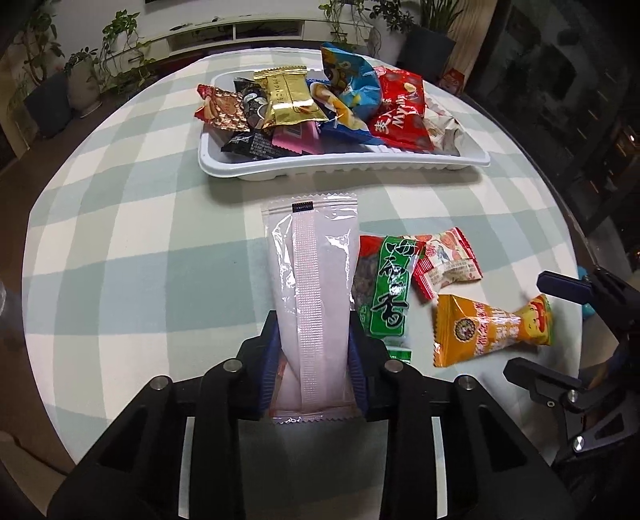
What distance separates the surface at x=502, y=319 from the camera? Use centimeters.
Approximately 12.4cm
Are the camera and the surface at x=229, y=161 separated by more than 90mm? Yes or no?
Yes
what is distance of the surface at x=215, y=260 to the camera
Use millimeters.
Approximately 153mm
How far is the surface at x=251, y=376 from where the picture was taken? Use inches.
Approximately 3.1in
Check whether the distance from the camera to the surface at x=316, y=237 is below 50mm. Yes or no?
No
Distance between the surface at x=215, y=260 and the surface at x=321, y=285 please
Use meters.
Approximately 0.080m
